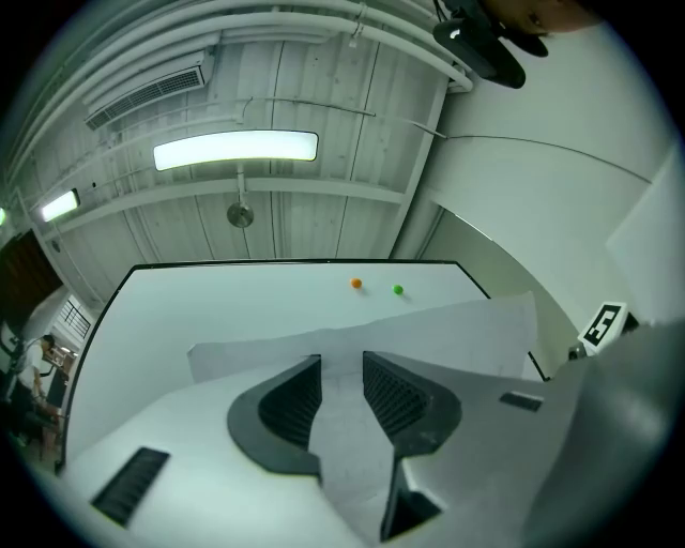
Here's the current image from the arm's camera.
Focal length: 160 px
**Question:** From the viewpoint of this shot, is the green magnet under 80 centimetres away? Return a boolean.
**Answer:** True

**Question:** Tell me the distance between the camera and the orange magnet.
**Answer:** 41.3 centimetres

